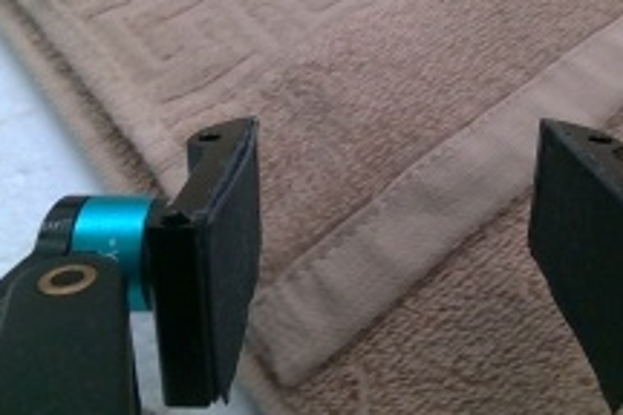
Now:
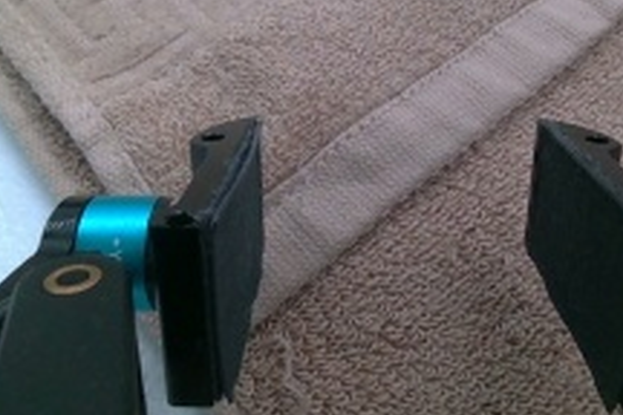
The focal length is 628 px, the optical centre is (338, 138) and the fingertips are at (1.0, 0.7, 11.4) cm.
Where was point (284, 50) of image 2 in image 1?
[355, 76]
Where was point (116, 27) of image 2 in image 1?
[184, 47]
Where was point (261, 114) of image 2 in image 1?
[332, 141]
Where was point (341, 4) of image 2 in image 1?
[410, 30]
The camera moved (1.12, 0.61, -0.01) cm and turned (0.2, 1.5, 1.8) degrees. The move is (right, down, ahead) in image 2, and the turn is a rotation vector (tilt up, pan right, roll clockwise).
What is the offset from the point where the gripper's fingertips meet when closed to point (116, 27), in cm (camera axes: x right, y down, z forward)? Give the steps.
Same point in image 1: (184, 47)
Lens distortion: small
With the camera's turn undone = (184, 47) rotated by (-0.2, -1.5, -1.8) degrees = (164, 54)
Shift in x = 164 − 116 = 48 px
Pixels from centre = 164 − 338 = -174 px
Depth = (focal length × move right − pixels from centre × move ahead) ÷ shift = (628 × 1.12 − (-174) × (-0.01)) ÷ 48 = (703.36 − 1.74) ÷ 48 = 701.62 ÷ 48 = 14.6 cm
Right of the camera = (x − centre x) × depth ÷ focal length = (116 − 338) × 14.6 ÷ 628 = -5.2 cm
Down from the camera = (y − centre y) × depth ÷ focal length = (27 − 138) × 14.6 ÷ 628 = -2.6 cm
Offset = (right, down, depth) − fingertips = (-5.2, -2.6, 14.6) − (1.0, 0.7, 11.4) = (-6.2, -3.3, 3.2) cm
Between the fingers? no
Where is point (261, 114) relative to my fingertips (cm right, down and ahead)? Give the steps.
Same point in image 1: (332, 141)
Lens distortion: small
With the camera's turn undone = (332, 141) rotated by (-0.2, -1.5, -1.8) degrees = (316, 144)
Shift in x = 316 − 261 = 55 px
Pixels from centre = 316 − 338 = -22 px
Depth = (focal length × move right − pixels from centre × move ahead) ÷ shift = (628 × 1.12 − (-22) × (-0.01)) ÷ 55 = (703.36 − 0.22) ÷ 55 = 703.14 ÷ 55 = 12.8 cm
Right of the camera = (x − centre x) × depth ÷ focal length = (261 − 338) × 12.8 ÷ 628 = -1.6 cm
Down from the camera = (y − centre y) × depth ÷ focal length = (114 − 138) × 12.8 ÷ 628 = -0.5 cm
Offset = (right, down, depth) − fingertips = (-1.6, -0.5, 12.8) − (1.0, 0.7, 11.4) = (-2.6, -1.2, 1.4) cm
Between the fingers? no
